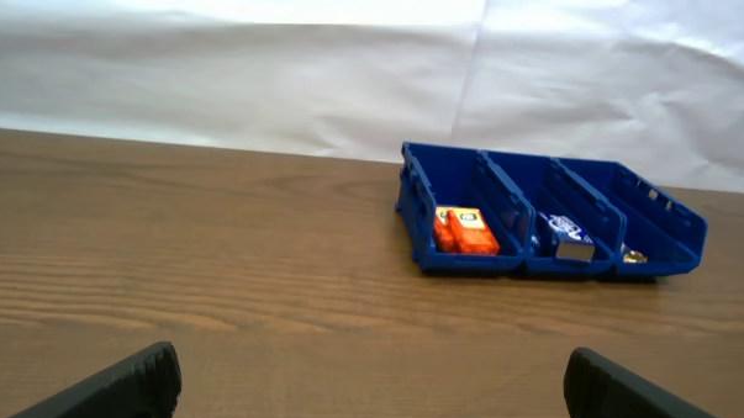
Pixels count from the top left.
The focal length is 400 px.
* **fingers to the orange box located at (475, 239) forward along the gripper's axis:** 273 millimetres
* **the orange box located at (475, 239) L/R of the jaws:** Right
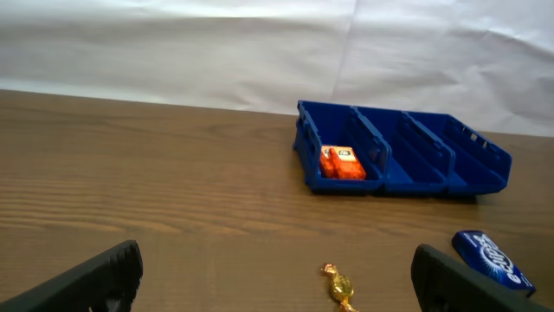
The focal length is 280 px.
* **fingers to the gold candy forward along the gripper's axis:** 116 millimetres
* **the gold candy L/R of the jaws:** Right
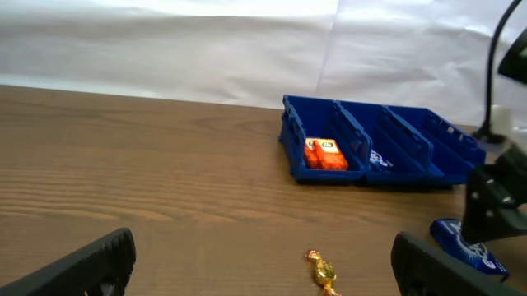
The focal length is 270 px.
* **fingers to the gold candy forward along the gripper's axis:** 116 millimetres
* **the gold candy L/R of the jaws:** Right
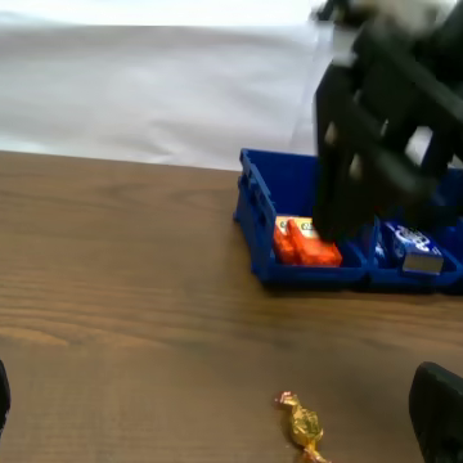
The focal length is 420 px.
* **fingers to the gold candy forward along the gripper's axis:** 116 millimetres
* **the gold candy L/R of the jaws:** Right
